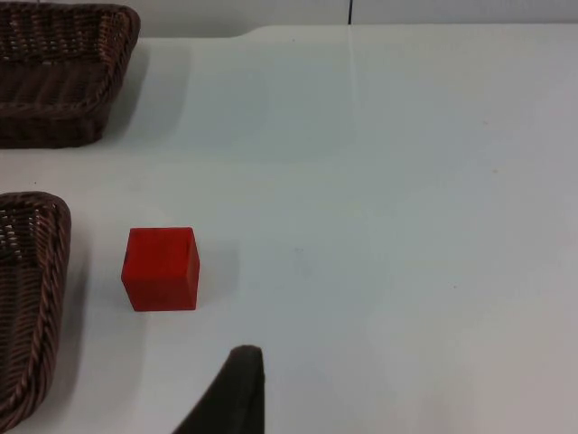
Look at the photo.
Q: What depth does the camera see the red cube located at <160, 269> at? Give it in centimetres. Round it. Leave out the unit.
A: 41
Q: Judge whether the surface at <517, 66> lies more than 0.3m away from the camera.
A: Yep
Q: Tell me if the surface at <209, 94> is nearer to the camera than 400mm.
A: Nope
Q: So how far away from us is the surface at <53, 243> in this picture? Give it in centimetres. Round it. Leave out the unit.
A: 41
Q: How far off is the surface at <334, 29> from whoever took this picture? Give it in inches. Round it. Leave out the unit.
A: 28
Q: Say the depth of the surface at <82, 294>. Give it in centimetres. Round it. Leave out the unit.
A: 46
